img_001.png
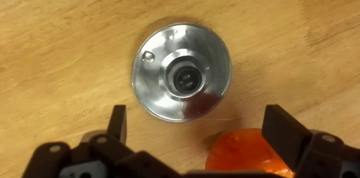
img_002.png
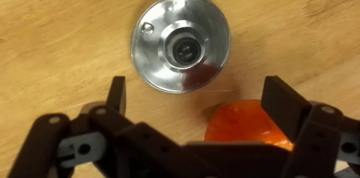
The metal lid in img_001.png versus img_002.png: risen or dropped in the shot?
dropped
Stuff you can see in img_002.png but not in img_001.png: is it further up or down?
down
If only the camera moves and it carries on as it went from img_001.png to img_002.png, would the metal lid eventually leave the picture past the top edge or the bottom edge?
the top edge
